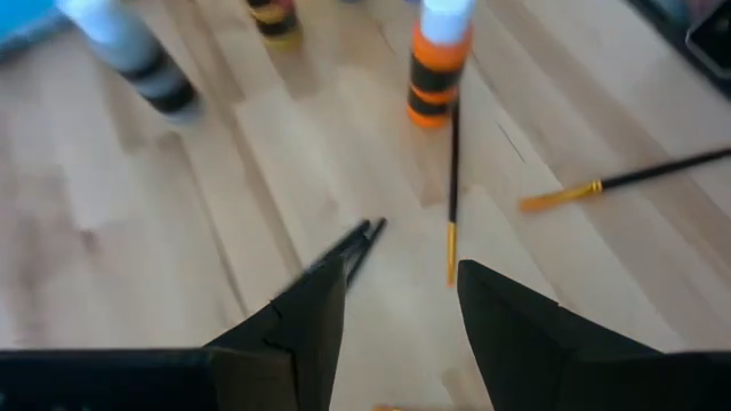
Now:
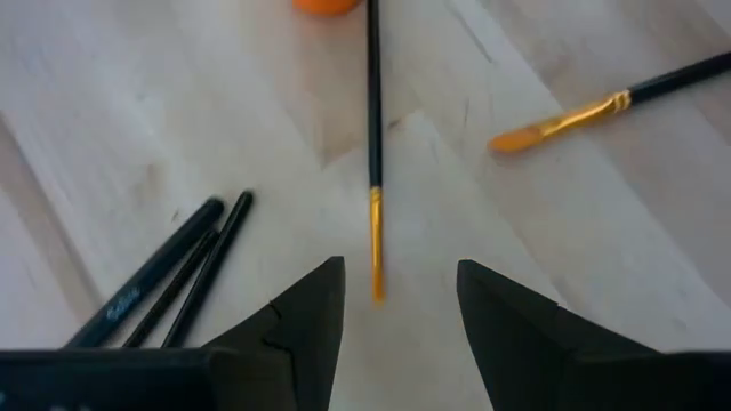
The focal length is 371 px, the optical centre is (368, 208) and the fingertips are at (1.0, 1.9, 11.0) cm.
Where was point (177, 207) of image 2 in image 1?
[344, 223]
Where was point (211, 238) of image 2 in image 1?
[362, 240]
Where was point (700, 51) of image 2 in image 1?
[647, 161]
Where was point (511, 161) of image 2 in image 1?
[532, 216]
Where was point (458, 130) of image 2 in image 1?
[501, 196]
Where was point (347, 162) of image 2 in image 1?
[437, 208]
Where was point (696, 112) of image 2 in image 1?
[645, 198]
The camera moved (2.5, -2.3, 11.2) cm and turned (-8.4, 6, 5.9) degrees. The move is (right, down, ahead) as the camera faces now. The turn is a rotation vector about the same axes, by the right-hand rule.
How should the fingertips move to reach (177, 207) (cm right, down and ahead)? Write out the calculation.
Same point in image 1: (344, 223)
Lens distortion: small
Corrected for the turn = (344, 223) rotated by (8.4, -6, -5.9) degrees = (303, 173)
Parallax in x = 303 − 177 = 126 px
Pixels from centre = 303 − 368 = -65 px
Depth = (focal length × move right − pixels from centre × move ahead) ÷ parallax = (371 × 2.5 − (-65) × 11.2) ÷ 126 = (927.5 − (-728)) ÷ 126 = 1655.5 ÷ 126 = 13.1 cm
Right of the camera = (x − centre x) × depth ÷ focal length = (177 − 368) × 13.1 ÷ 371 = -6.7 cm
Down from the camera = (y − centre y) × depth ÷ focal length = (207 − 208) × 13.1 ÷ 371 = 0.0 cm
From the fingertips = (right, down, depth) − fingertips = (-6.7, 0.0, 13.1) − (1.0, 1.9, 11.0) = (-7.7, -1.9, 2.1) cm
Would the fingertips close on that exact spot? no
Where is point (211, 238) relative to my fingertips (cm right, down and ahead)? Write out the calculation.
Same point in image 1: (362, 240)
Lens distortion: small
Corrected for the turn = (362, 240) rotated by (8.4, -6, -5.9) degrees = (324, 188)
Parallax in x = 324 − 211 = 113 px
Pixels from centre = 324 − 368 = -44 px
Depth = (focal length × move right − pixels from centre × move ahead) ÷ parallax = (371 × 2.5 − (-44) × 11.2) ÷ 113 = (927.5 − (-492.8)) ÷ 113 = 1420.3 ÷ 113 = 12.6 cm
Right of the camera = (x − centre x) × depth ÷ focal length = (211 − 368) × 12.6 ÷ 371 = -5.3 cm
Down from the camera = (y − centre y) × depth ÷ focal length = (238 − 208) × 12.6 ÷ 371 = 1.0 cm
From the fingertips = (right, down, depth) − fingertips = (-5.3, 1.0, 12.6) − (1.0, 1.9, 11.0) = (-6.3, -0.9, 1.6) cm
Would the fingertips close on that exact spot? no
